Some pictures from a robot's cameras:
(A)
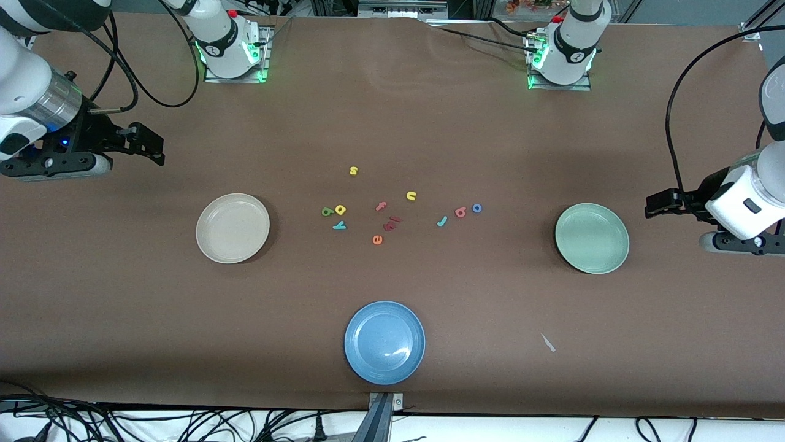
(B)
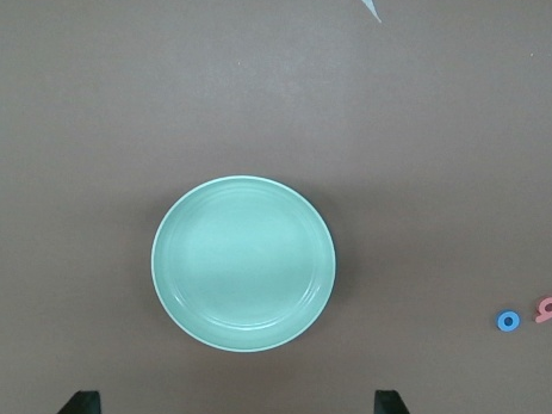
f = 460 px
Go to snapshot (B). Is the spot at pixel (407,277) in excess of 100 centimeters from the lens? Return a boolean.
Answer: false
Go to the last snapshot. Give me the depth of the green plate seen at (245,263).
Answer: Looks like 51.5 centimeters.
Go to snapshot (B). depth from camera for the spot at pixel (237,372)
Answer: 54.3 centimeters.
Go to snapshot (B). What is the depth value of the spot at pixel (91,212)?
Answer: I'd estimate 50.6 centimeters.
